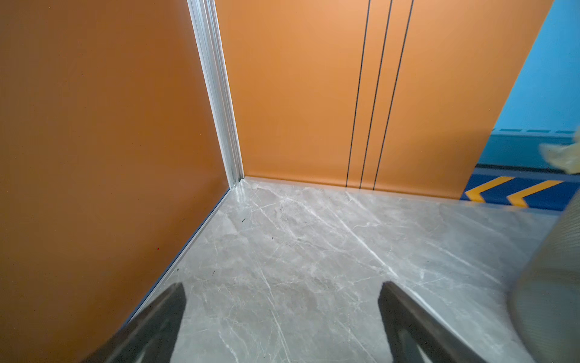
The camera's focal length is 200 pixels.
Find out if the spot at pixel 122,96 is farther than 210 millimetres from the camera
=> yes
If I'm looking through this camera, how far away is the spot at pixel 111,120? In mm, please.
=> about 298 millimetres
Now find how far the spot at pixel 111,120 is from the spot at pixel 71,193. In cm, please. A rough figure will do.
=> about 11 centimetres
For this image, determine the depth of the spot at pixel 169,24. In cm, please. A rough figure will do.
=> about 38 centimetres
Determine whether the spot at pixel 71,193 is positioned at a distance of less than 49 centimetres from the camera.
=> yes
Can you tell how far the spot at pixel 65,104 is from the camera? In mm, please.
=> about 247 millimetres
